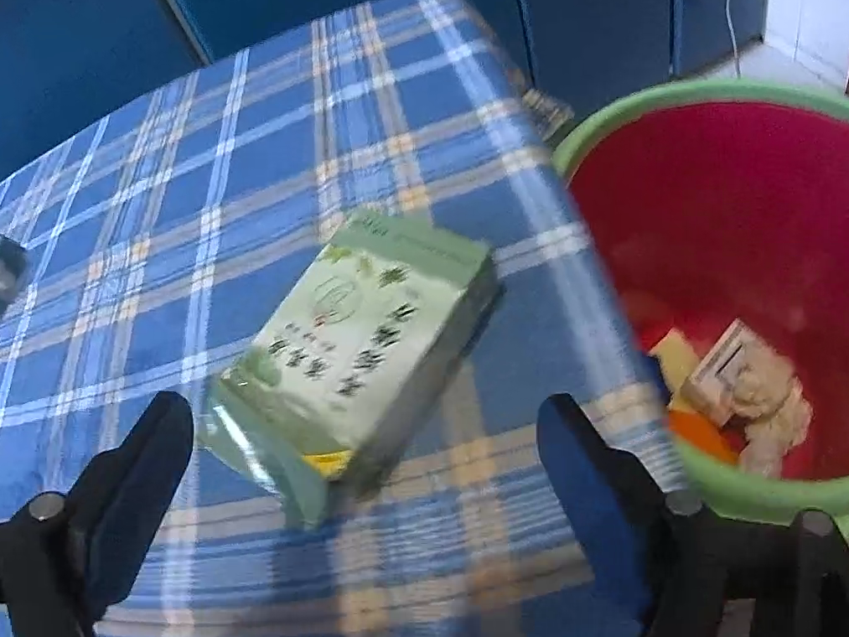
> Give the true size of the small carton seen at (320, 404) along its longest axis.
9.9 centimetres
> The small carton seen at (320, 404) width?
5.9 centimetres
